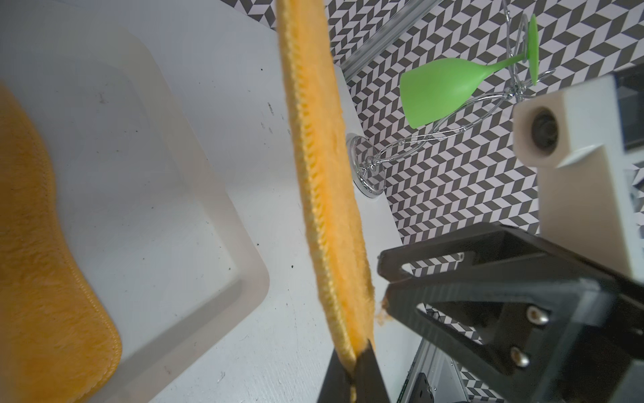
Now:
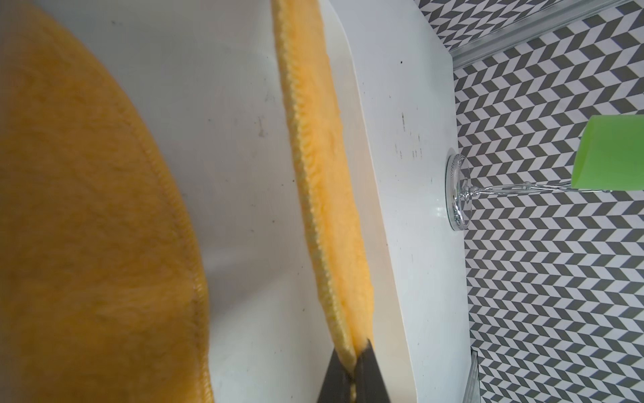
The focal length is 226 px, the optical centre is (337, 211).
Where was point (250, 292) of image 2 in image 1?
[96, 189]
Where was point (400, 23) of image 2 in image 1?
[265, 45]
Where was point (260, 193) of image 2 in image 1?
[103, 135]
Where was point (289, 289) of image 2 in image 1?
[137, 196]
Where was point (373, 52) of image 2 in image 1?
[230, 63]
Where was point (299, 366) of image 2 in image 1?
[151, 247]
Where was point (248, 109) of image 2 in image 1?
[89, 88]
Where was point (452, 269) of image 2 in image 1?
[376, 230]
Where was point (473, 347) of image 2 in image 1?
hidden
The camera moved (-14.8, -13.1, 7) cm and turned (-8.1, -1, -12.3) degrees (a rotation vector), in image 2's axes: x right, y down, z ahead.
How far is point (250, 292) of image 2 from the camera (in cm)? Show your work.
In image 1: (96, 189)
Lens distortion: small
Corrected for the turn = (96, 189) rotated by (8.1, 1, 12.3) degrees = (109, 105)
Parallax in y = 105 - 292 = -187 px
Pixels from centre = 105 - 211 = -106 px
Depth = (focal length * move down - pixels from centre * move ahead) / parallax = (226 * (-13.1) - (-106) * 7) / (-187) = (-2960.6 - (-742)) / (-187) = -2218.6 / (-187) = 11.9 cm
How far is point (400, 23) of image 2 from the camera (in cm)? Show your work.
In image 1: (265, 45)
Lens distortion: small, but non-square pixels can throw off triangulation
Estimated depth: about 32.0 cm
